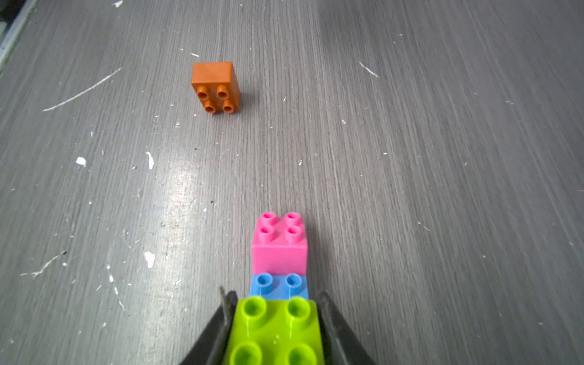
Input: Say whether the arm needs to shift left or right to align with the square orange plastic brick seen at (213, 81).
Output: Left
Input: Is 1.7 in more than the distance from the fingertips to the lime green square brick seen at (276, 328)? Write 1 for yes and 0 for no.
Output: 1
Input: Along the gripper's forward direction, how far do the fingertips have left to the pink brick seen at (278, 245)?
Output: 2.0 cm
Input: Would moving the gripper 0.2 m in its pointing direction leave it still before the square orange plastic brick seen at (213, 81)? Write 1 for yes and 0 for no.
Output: 0
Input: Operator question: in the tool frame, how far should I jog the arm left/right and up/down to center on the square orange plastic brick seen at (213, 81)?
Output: Left 5.6 cm, up 8.3 cm
